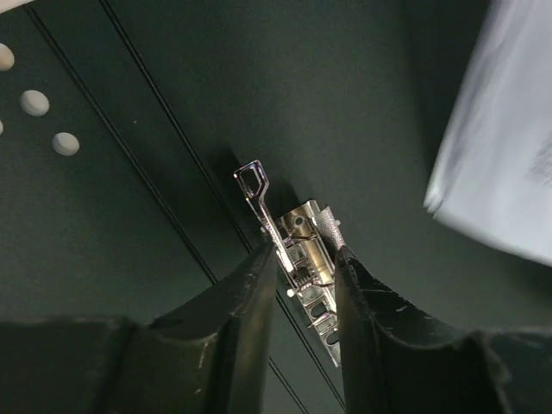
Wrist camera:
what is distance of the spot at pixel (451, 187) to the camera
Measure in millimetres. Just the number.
187
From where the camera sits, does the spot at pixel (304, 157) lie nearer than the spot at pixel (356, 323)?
No
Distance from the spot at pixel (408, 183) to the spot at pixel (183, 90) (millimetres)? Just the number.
113
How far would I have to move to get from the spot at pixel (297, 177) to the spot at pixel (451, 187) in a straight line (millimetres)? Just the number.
85
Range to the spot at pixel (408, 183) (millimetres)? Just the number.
182
